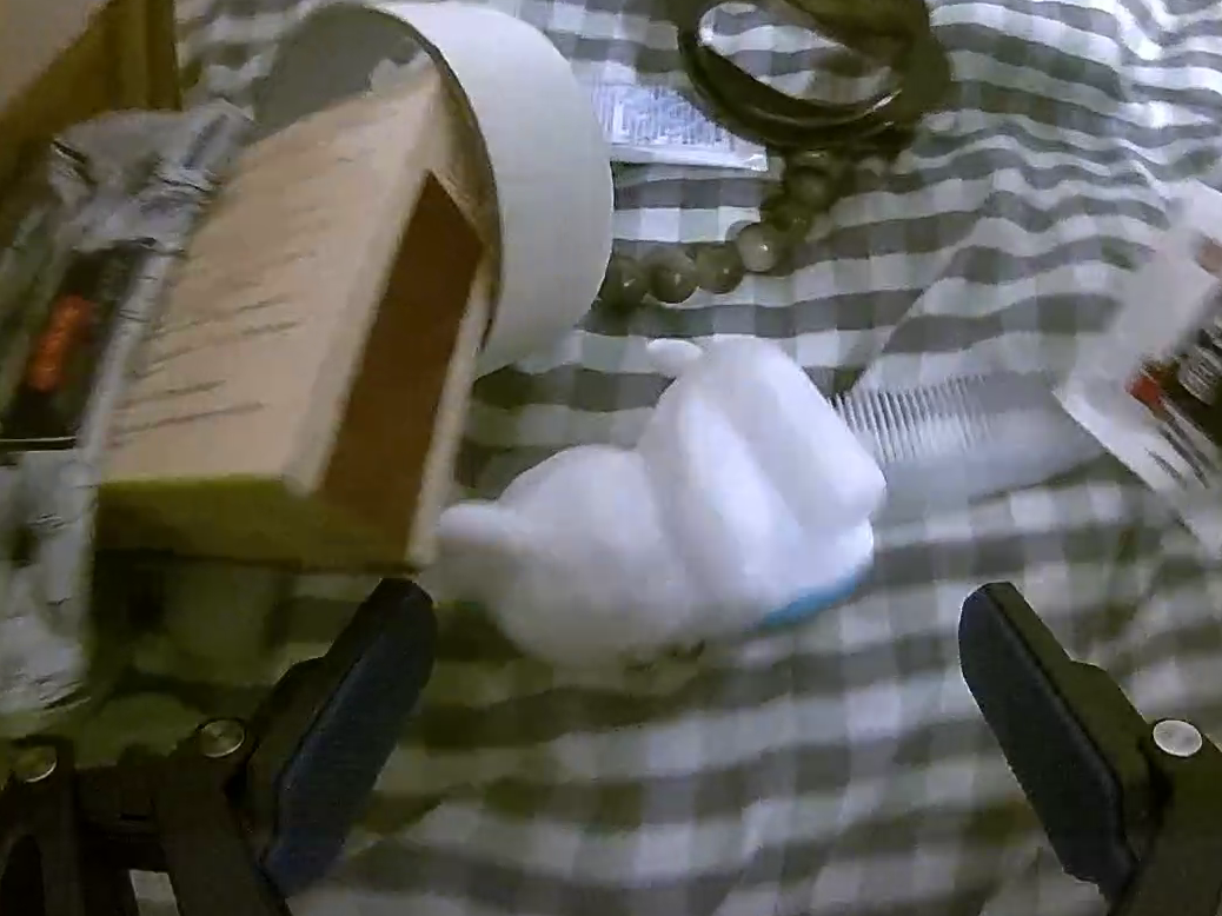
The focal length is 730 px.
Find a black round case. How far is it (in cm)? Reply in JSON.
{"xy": [807, 33], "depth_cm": 19.1}
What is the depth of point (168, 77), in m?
0.145
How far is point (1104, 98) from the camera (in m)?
0.198
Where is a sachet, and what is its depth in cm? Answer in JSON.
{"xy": [665, 121], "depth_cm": 17.9}
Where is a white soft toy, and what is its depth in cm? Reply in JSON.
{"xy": [677, 516], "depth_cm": 11.0}
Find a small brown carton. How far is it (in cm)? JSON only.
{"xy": [300, 339], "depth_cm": 8.8}
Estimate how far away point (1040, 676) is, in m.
0.081
